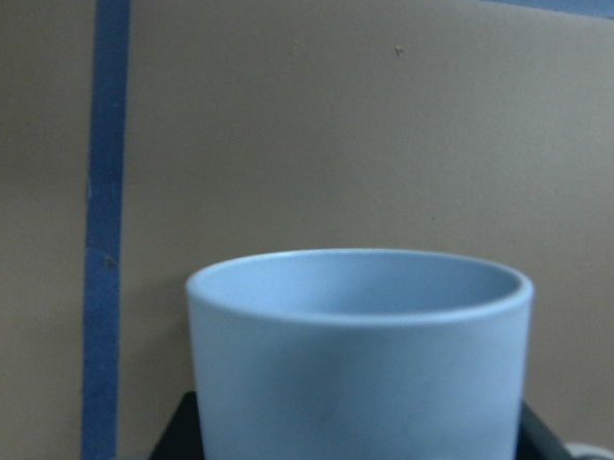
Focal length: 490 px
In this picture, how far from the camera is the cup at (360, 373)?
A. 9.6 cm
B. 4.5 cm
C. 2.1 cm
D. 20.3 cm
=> A
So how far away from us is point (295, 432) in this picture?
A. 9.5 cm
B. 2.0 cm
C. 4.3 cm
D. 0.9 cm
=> A
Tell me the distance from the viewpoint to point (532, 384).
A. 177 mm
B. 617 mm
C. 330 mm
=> A
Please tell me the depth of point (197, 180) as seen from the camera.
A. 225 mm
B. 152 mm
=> B
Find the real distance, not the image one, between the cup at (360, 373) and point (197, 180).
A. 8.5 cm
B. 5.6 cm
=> A
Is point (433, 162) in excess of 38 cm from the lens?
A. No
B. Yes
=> A
